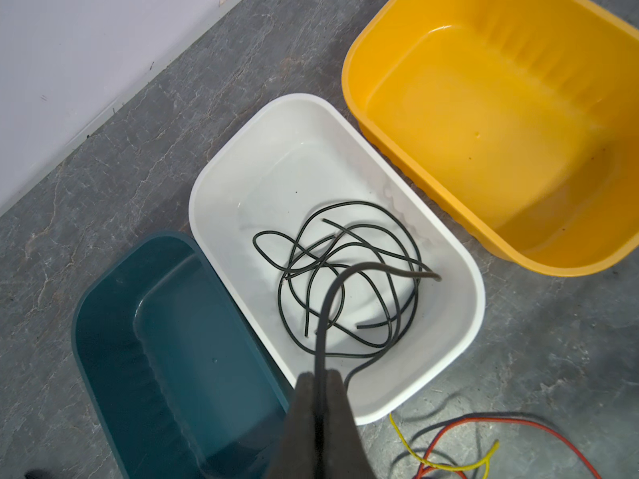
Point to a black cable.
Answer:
(329, 298)

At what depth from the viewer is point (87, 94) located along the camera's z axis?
353 mm

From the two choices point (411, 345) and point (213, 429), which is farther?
point (213, 429)

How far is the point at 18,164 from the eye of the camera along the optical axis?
37.2cm

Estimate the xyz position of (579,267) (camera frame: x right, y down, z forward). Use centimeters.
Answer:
(17.2, 1.7, 18.3)

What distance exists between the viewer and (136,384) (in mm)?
283

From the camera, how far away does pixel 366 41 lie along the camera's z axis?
229 mm

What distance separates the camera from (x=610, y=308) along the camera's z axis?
23.3 cm

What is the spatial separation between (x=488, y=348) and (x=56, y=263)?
0.52 metres

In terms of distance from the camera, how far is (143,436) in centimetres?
26.1

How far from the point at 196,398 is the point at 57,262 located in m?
0.26

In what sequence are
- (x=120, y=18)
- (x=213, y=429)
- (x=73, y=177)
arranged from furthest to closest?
(x=73, y=177) > (x=120, y=18) > (x=213, y=429)

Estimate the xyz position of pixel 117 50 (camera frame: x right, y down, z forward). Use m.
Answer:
(-0.258, -0.225, 0.335)

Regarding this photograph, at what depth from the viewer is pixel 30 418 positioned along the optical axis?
0.34 meters

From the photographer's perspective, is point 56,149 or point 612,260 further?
point 56,149

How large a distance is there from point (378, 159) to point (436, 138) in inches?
3.73

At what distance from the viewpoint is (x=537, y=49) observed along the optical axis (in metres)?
0.24

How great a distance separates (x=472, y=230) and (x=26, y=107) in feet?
1.72
